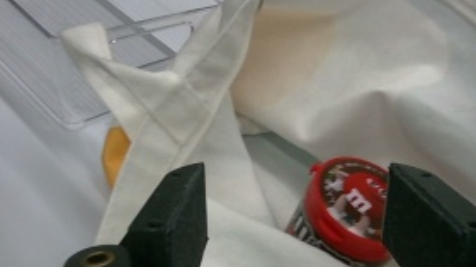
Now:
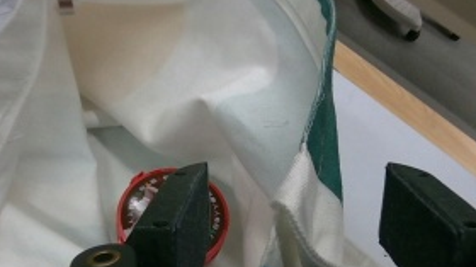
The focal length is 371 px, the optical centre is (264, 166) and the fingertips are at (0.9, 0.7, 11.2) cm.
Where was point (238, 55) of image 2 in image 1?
[399, 56]
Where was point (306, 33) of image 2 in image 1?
out of view
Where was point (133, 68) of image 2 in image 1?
[284, 73]
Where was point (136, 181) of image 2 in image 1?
[321, 167]
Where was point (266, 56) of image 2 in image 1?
[433, 54]
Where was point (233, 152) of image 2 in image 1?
[408, 140]
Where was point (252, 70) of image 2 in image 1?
[417, 68]
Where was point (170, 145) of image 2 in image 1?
[327, 142]
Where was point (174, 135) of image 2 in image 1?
[333, 131]
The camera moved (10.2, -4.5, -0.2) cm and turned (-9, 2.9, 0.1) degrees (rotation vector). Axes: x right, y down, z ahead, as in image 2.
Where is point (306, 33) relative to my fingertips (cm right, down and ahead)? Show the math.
Same point in image 1: out of view, so can't triangulate
Depth ~ 20.9 cm
Right of the camera = (x - centre x) * depth / focal length = (306 - 264) * 20.9 / 371 = 2.4 cm
Down from the camera = (y - centre y) * depth / focal length = (33 - 166) * 20.9 / 371 = -7.5 cm
From the fingertips = (right, down, depth) - fingertips = (2.4, -7.5, 20.9) - (0.9, 0.7, 11.2) = (1.5, -8.2, 9.7) cm
Is that point where the fingertips would close? no
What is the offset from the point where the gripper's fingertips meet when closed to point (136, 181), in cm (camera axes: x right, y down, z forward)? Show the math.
Same point in image 1: (321, 167)
Lens distortion: small
Without the rotation = (321, 167) rotated by (9, -2.9, -0.1) degrees = (302, 108)
Disparity in x = 302 - 136 = 166 px
Pixels from centre = 302 - 264 = 38 px
Depth = (focal length * move right - pixels from centre * move ahead) / disparity = (371 * 10.2 - 38 * (-0.2)) / 166 = (3784.2 - (-7.6)) / 166 = 3791.8 / 166 = 22.8 cm
Right of the camera = (x - centre x) * depth / focal length = (136 - 264) * 22.8 / 371 = -7.9 cm
Down from the camera = (y - centre y) * depth / focal length = (181 - 166) * 22.8 / 371 = 0.9 cm
From the fingertips = (right, down, depth) - fingertips = (-7.9, 0.9, 22.8) - (0.9, 0.7, 11.2) = (-8.8, 0.2, 11.6) cm
Is that point where the fingertips would close? no
